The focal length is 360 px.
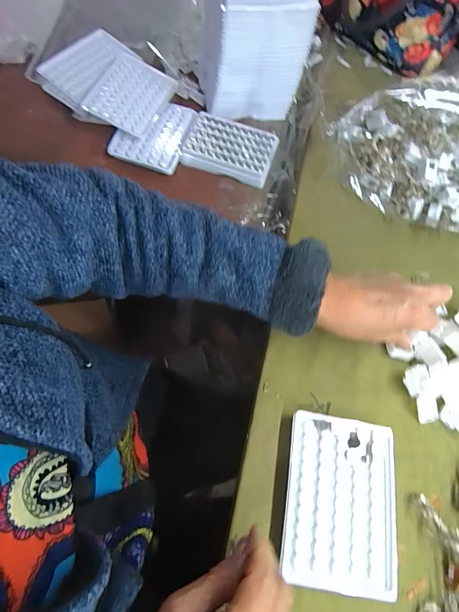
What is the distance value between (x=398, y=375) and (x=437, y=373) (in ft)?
0.120

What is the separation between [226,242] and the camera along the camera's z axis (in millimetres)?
324

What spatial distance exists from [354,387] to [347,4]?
2.041 ft

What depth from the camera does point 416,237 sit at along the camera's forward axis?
453 millimetres

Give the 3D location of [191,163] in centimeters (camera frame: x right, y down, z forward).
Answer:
(-5.4, -20.4, 50.9)

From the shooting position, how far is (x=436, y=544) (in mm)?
319

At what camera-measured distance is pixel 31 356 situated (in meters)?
0.265

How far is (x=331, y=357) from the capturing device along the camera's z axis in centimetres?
36.7

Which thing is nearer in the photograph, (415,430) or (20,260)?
(20,260)

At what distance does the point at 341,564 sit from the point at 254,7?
1.924 feet

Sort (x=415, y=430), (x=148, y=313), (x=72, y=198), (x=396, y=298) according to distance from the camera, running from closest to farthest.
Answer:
(x=72, y=198) < (x=396, y=298) < (x=415, y=430) < (x=148, y=313)

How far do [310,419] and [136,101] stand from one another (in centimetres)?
50.1

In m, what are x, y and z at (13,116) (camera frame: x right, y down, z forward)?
(-0.330, -0.290, 0.543)

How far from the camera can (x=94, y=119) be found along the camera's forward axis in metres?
0.510

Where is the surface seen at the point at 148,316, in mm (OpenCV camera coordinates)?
(-261, 33, 1144)

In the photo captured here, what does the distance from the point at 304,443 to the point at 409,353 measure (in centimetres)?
15.2

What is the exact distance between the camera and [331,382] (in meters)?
0.361

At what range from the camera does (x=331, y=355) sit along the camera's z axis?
368 millimetres

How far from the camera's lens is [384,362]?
14.77 inches

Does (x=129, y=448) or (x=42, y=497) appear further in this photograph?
(x=129, y=448)

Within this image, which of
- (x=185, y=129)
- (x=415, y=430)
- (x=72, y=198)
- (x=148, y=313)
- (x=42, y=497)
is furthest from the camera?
(x=148, y=313)

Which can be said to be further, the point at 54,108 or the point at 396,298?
the point at 54,108

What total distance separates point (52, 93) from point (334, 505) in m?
0.646
